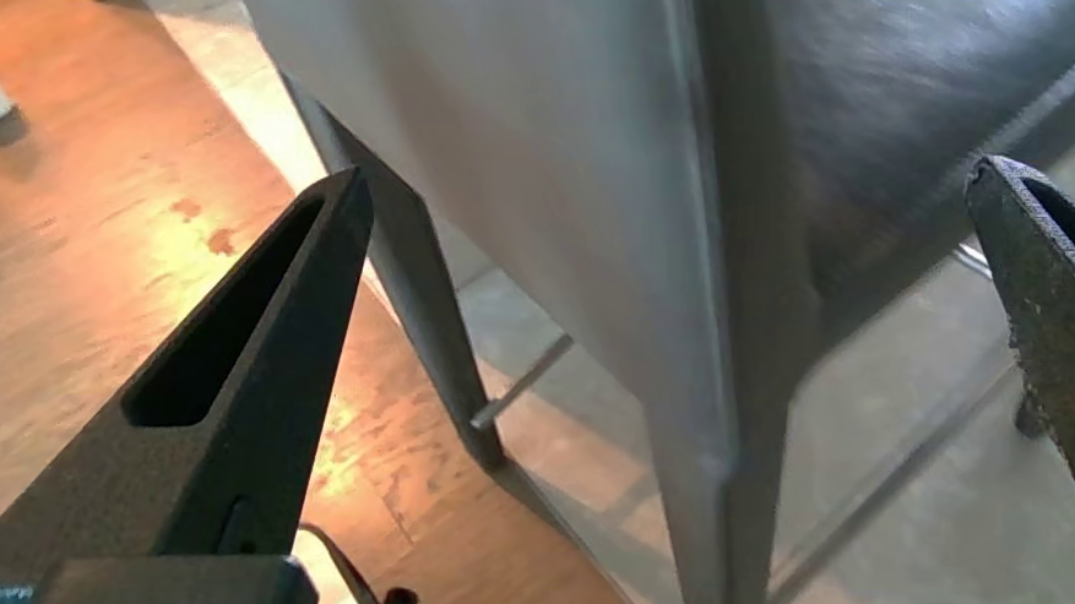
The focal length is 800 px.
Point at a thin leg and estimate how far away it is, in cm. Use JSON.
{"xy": [405, 246], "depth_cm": 57.5}
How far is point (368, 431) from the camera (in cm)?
86.9
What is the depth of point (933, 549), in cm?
71.2
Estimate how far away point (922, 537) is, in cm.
72.0
